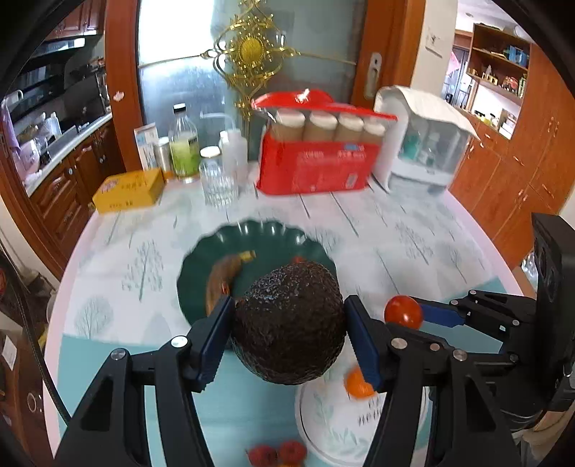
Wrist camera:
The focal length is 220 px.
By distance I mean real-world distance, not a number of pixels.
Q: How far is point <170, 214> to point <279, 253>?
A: Approximately 25.8 cm.
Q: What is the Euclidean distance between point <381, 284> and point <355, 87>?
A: Approximately 54.9 cm.
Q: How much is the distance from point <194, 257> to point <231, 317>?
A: Approximately 26.2 cm.
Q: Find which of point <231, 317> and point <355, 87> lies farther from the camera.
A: Point <355, 87>.
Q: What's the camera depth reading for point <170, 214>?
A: Approximately 43.2 cm.
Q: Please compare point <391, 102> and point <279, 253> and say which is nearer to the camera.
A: Point <279, 253>.
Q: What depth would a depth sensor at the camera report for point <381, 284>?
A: Approximately 36.2 cm.
